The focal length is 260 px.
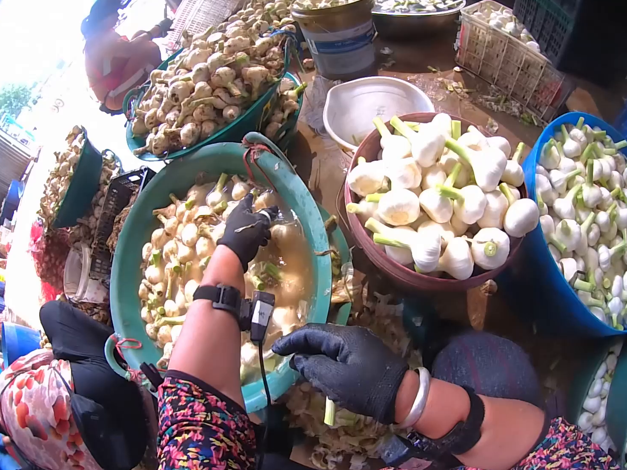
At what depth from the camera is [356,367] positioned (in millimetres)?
180

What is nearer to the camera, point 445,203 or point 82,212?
point 445,203

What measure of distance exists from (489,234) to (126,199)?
1.42 meters

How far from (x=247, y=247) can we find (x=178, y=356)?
0.605 ft

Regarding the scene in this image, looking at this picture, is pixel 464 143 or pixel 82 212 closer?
pixel 464 143

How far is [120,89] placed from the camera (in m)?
0.98

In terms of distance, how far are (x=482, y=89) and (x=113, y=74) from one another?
183.0 cm

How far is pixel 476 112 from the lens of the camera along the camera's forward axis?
2.672ft

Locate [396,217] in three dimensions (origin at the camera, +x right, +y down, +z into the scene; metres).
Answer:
(0.114, -0.025, 0.348)

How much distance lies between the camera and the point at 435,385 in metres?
0.18

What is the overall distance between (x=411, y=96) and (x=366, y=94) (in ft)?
0.45

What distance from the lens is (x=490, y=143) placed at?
0.32m

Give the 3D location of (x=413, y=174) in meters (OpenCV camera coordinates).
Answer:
(0.137, -0.084, 0.336)

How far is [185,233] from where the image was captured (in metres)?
0.54

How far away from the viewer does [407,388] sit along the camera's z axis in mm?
167

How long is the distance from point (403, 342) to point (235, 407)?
0.48 metres

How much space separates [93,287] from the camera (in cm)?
75.6

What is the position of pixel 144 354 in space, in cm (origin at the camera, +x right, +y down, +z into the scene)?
(-37.8, 25.9, 44.5)

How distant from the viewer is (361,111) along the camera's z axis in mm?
717

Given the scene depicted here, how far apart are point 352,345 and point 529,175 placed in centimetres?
48.7
